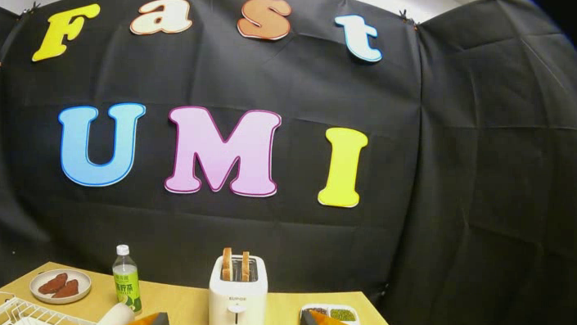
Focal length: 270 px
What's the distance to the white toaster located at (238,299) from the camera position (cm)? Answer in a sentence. In camera coordinates, the white toaster located at (238,299) has a depth of 44.3 cm.
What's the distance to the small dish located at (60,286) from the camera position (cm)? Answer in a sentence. In camera coordinates, the small dish located at (60,286) has a depth of 46.3 cm.
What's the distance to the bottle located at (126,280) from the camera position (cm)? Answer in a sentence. In camera coordinates, the bottle located at (126,280) has a depth of 46.5 cm.
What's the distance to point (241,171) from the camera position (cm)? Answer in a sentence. In camera coordinates, point (241,171) has a depth of 81.2 cm.
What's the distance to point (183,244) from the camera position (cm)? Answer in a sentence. In camera coordinates, point (183,244) has a depth of 75.8 cm.
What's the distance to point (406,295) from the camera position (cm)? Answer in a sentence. In camera coordinates, point (406,295) has a depth of 91.5 cm.
